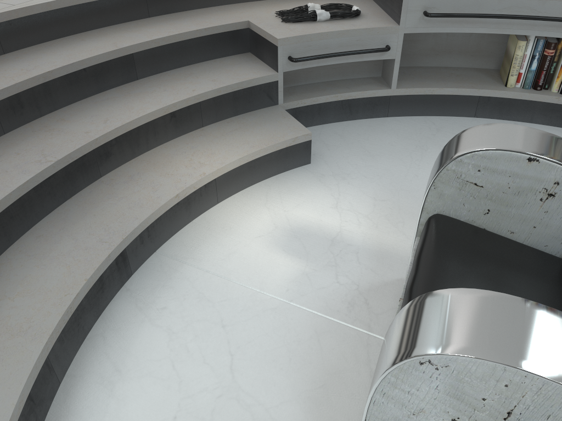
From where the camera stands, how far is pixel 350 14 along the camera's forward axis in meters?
2.61

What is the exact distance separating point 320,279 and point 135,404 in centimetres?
74

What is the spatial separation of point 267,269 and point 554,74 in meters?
2.03

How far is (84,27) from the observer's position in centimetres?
245

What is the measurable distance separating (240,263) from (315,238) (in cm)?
33

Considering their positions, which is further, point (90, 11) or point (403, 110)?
point (403, 110)

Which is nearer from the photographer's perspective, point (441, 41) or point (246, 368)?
point (246, 368)

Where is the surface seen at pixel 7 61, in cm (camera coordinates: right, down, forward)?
(-120, -59, 213)

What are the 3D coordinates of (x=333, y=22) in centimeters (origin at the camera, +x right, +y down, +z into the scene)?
(28, -92, 257)

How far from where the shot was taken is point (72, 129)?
198 centimetres

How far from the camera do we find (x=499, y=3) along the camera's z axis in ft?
7.98

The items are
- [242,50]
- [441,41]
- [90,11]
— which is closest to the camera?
[90,11]

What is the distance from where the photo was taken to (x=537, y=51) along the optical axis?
257 centimetres

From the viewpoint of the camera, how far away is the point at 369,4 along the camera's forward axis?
112 inches

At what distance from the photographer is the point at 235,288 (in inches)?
68.3

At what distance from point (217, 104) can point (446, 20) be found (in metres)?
1.26

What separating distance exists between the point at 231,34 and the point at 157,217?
4.02 ft

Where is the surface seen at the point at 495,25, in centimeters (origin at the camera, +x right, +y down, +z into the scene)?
(110, -88, 250)

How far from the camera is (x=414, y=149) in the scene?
8.23ft

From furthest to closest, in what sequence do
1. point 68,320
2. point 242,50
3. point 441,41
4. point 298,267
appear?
point 441,41 > point 242,50 > point 298,267 > point 68,320

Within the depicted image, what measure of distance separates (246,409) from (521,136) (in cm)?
105

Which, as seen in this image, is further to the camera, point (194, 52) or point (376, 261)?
point (194, 52)

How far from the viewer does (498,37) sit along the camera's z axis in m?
2.83
